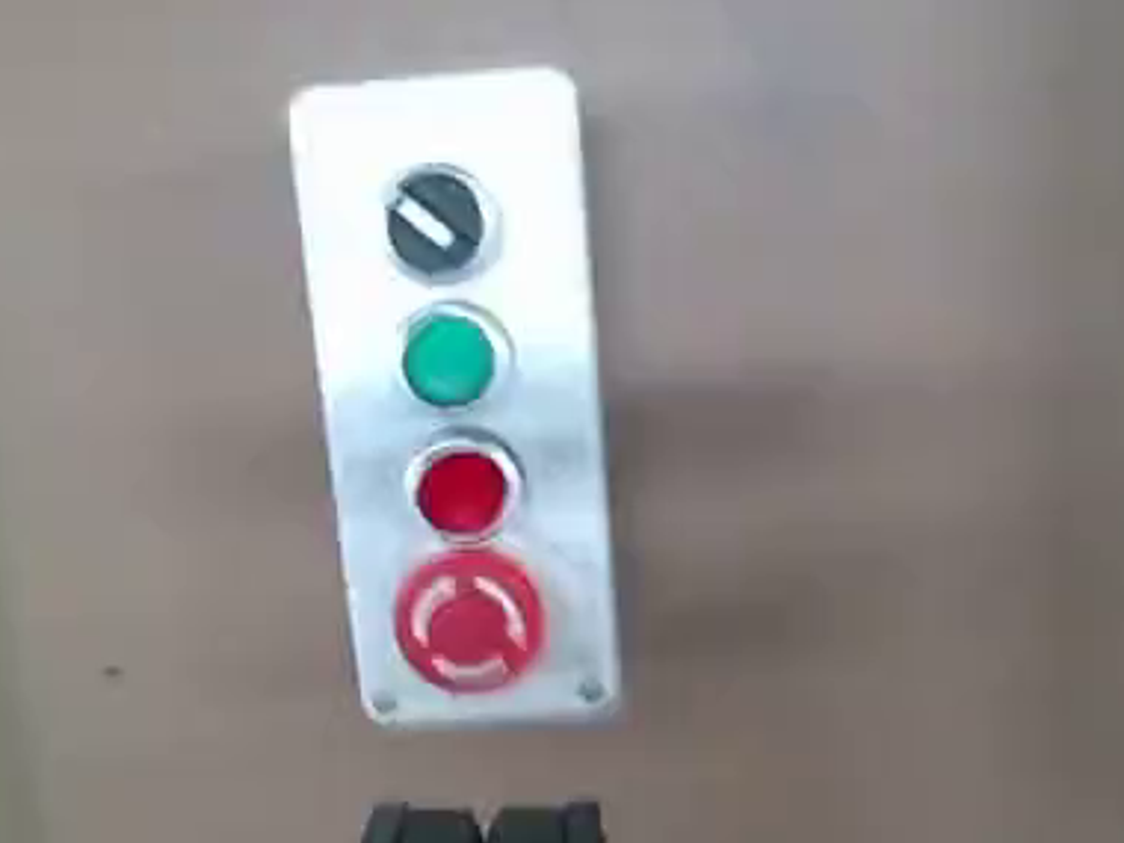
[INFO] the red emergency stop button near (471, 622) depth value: 290 mm
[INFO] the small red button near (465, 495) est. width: 23 mm
